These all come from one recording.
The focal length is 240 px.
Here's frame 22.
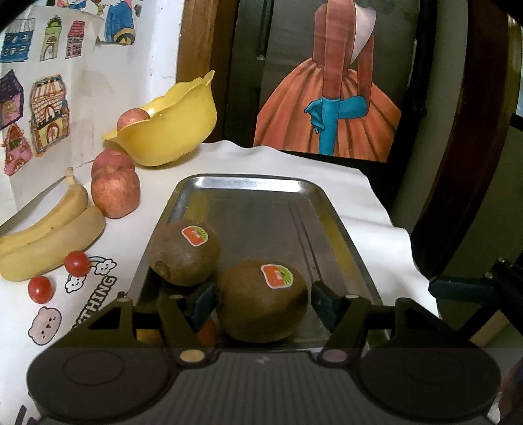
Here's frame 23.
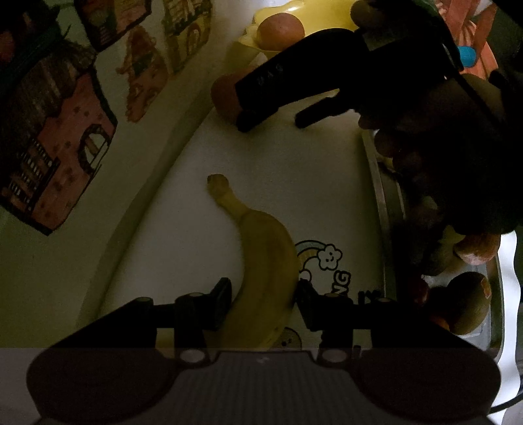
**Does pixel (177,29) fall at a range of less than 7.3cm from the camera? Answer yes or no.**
No.

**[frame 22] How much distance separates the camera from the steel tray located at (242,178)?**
Roughly 35.2cm.

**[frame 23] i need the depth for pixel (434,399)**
Roughly 3.4cm.

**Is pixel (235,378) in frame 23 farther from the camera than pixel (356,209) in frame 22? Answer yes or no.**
No.

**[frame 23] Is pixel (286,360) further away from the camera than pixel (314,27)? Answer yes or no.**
No.

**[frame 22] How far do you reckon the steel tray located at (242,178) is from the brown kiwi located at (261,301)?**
Roughly 25.1cm.

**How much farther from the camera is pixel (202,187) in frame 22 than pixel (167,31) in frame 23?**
23.6cm.

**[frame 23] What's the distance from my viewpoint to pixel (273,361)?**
Roughly 5.7cm.

